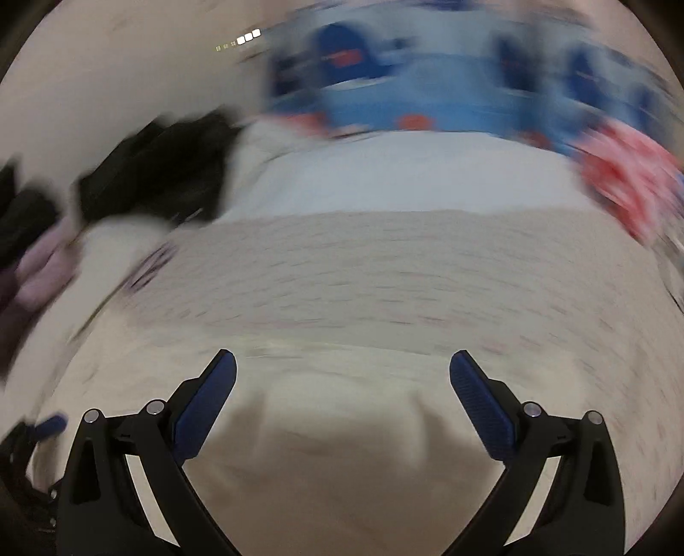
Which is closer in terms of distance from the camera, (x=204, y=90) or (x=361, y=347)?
(x=361, y=347)

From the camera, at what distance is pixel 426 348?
0.229m

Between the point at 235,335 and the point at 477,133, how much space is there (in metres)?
0.745

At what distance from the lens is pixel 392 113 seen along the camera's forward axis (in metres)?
0.676

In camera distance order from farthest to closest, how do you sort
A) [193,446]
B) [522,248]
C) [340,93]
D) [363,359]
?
[340,93] → [522,248] → [363,359] → [193,446]

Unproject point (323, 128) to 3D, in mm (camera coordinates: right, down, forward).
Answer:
(-53, -480, 742)

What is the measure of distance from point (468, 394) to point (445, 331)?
0.155m

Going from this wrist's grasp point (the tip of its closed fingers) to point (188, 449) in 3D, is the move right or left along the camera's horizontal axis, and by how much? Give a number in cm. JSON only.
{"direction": "left", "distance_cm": 5.1}

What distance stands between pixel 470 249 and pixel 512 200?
0.202 m

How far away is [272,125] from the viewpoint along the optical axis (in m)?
0.660

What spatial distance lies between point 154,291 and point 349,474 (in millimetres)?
386

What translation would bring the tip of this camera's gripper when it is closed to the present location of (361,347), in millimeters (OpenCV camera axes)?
(18, 27, 108)

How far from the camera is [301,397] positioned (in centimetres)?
20.1

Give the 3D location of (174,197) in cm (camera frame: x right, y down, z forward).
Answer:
(-39.1, -19.1, 51.2)

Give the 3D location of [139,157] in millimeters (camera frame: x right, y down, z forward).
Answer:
(-454, -275, 418)

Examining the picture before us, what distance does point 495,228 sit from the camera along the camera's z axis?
356 mm

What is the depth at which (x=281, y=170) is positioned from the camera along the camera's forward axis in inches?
24.04

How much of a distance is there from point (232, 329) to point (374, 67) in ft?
2.588

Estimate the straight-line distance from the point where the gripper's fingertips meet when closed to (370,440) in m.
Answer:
0.094

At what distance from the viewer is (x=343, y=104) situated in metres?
0.680

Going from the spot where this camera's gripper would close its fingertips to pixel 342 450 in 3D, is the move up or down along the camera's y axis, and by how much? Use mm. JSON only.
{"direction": "down", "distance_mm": 90}

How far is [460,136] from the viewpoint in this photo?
59.1 cm

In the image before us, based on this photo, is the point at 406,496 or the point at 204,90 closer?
the point at 406,496

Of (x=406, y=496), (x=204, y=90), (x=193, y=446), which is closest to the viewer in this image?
(x=193, y=446)

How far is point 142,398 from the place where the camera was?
0.662ft

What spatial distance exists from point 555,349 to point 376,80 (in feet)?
2.618
